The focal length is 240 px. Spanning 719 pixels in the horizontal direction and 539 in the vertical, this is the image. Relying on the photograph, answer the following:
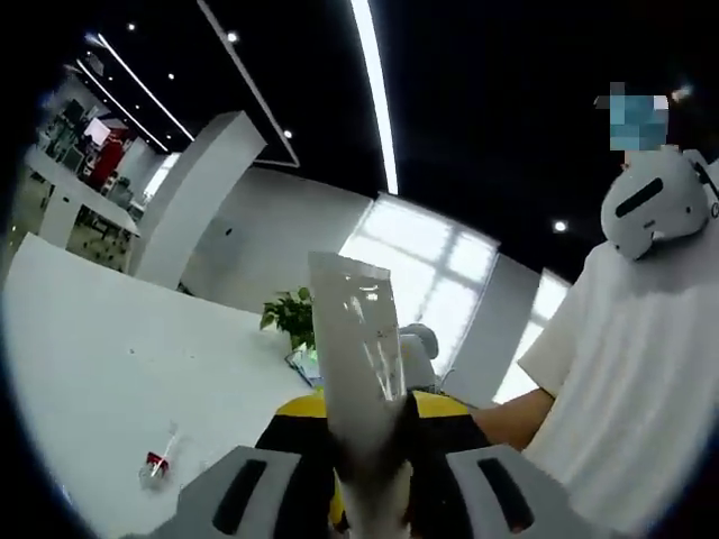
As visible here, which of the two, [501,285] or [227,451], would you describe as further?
[501,285]

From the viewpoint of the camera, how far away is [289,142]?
2635 mm

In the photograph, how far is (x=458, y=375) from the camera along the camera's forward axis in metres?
2.418

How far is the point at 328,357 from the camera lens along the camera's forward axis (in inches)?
3.13

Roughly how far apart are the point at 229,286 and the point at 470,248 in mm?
3216

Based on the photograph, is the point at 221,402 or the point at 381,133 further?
the point at 381,133

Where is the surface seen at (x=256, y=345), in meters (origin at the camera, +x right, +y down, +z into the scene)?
(-0.572, 0.304, 1.068)

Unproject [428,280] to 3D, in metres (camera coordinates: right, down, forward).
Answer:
(0.672, -0.052, 2.709)

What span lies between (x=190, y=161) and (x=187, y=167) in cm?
10.0

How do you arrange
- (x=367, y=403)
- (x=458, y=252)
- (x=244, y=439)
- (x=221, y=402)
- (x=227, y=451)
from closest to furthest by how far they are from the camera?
1. (x=367, y=403)
2. (x=227, y=451)
3. (x=244, y=439)
4. (x=221, y=402)
5. (x=458, y=252)

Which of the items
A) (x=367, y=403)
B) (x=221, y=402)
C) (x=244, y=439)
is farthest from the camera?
(x=221, y=402)

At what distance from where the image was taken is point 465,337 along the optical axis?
251.5cm

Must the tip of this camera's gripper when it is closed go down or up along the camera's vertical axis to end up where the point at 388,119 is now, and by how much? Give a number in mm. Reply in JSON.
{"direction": "up", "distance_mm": 1368}

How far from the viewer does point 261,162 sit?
129.40 inches

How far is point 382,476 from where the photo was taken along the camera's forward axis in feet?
0.249

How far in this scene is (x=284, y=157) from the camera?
3.104 metres

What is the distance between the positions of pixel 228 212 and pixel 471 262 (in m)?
3.630

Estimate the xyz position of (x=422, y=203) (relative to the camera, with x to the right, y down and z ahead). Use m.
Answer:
(0.690, -1.068, 2.964)

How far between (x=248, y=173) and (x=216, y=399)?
4.046 meters

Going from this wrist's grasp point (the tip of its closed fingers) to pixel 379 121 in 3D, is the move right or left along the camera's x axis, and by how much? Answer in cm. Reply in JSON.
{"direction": "right", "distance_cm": 7.1}

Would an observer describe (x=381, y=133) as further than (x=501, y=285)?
No

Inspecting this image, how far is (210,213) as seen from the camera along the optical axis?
2.344 meters

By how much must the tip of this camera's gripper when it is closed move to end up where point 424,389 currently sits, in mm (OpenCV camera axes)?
(48, 38, 61)

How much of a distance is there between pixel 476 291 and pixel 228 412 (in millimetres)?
2724

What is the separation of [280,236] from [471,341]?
2.747m

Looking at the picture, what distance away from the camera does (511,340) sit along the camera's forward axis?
244.2 centimetres

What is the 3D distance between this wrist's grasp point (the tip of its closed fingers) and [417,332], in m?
0.102
